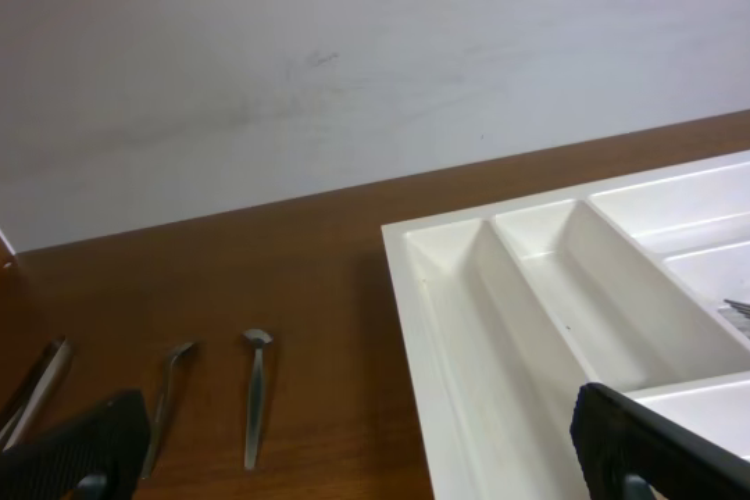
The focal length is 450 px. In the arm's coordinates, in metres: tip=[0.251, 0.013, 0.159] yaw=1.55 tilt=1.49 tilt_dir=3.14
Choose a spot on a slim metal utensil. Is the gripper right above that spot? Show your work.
Slim metal utensil: at (259, 338)
Spot straight below the gripper: below the image
Gap right in the image ≈ -0.126 m
Gap up in the image ≈ 0.230 m
Image right, in the arm's axes = (cos(yaw), sin(yaw)) = (cos(1.55), sin(1.55)) = (0.021, 1.000)
Image up, in the arm's axes = (-sin(yaw), cos(yaw)) = (-1.000, 0.021)
Move = gap right × image right + gap up × image up = -0.126 × (0.021, 1.000) + 0.230 × (-1.000, 0.021) = (-0.233, -0.121) m
Target = tip + move = (0.251, 0.013) + (-0.233, -0.121) = (0.018, -0.108) m
Length of the move = √((-0.233)² + (-0.121)²) = 0.263 m
Lined up (within 0.02 m)? 0.263 ≥ 0.02, so no
